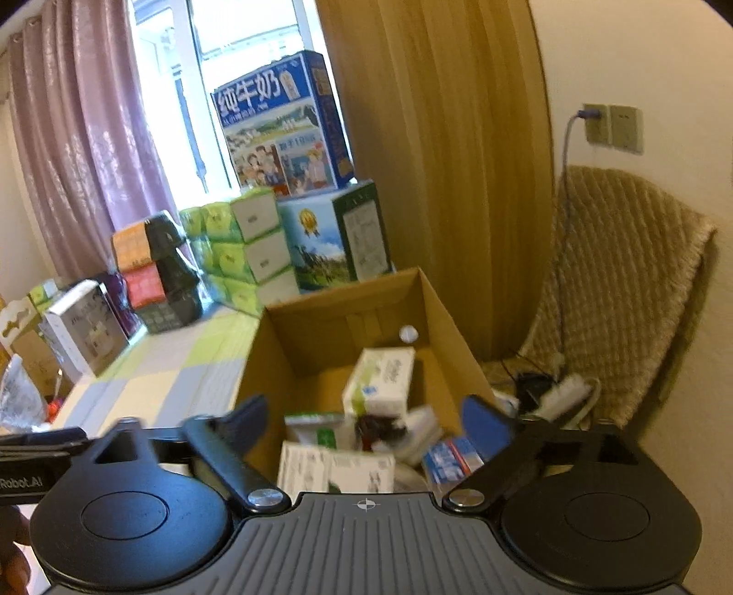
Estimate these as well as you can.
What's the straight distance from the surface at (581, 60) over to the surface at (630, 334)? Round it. The segment joining the surface at (581, 60) and the surface at (630, 334) has a length of 57 cm.
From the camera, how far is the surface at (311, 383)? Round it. From where the picture was taken, the surface at (311, 383) is about 49 cm away.
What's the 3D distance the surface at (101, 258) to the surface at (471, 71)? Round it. The actual distance between the surface at (101, 258) and the surface at (471, 71) is close to 190 cm.
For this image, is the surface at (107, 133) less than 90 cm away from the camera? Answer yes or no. No.
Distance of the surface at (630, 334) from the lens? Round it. The image puts the surface at (630, 334) at a depth of 49 cm.
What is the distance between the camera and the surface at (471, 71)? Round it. The surface at (471, 71) lies at roughly 60 cm from the camera.
